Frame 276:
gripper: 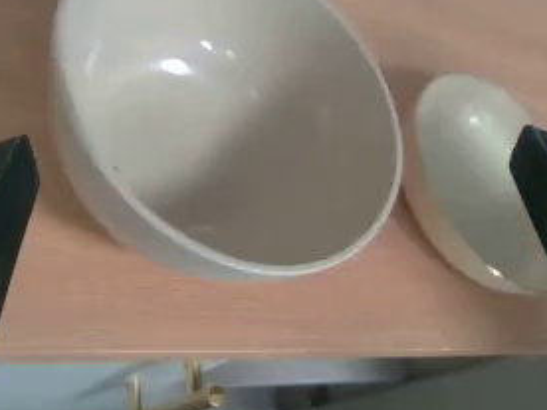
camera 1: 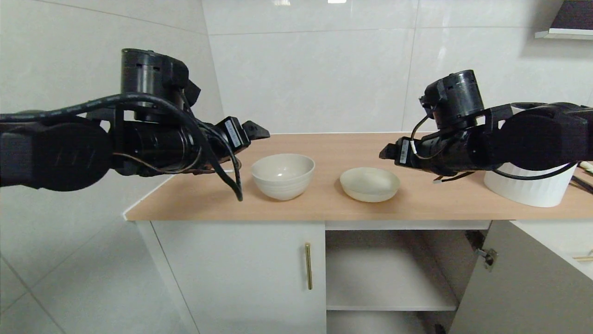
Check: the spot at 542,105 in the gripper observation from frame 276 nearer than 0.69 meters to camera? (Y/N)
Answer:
Y.
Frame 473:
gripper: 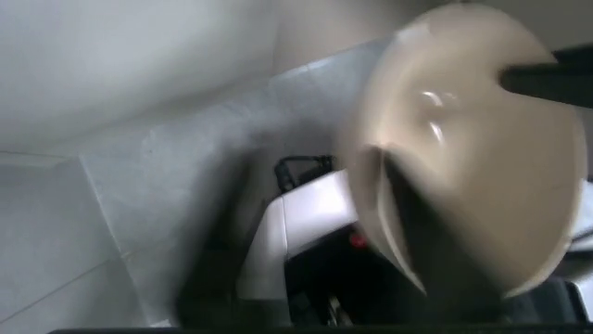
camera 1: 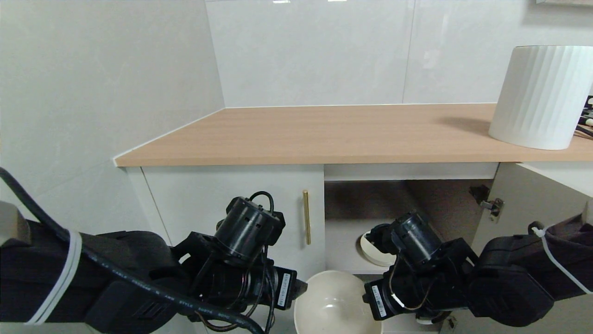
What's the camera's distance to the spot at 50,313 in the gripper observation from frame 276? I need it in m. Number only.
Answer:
0.244
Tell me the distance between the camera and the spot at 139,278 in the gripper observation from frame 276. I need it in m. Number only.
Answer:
0.266
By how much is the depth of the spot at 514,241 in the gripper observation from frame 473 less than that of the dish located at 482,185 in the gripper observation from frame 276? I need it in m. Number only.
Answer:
0.220
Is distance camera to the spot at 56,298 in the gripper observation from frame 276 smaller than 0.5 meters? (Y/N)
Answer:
Y.
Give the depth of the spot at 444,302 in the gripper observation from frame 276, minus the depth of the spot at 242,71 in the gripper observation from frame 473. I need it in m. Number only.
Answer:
-0.133
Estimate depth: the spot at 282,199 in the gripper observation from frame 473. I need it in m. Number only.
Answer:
0.491
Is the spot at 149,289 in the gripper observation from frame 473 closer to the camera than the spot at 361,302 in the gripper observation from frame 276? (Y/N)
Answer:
N.
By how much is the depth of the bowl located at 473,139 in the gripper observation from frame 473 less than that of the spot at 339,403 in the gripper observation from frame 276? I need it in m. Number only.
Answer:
0.696
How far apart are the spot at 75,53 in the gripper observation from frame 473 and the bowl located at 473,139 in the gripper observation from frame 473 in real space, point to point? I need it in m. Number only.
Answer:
0.346
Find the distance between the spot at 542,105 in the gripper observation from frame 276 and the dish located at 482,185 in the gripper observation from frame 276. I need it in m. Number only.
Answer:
0.136
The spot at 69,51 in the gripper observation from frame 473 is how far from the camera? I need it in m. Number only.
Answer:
0.265
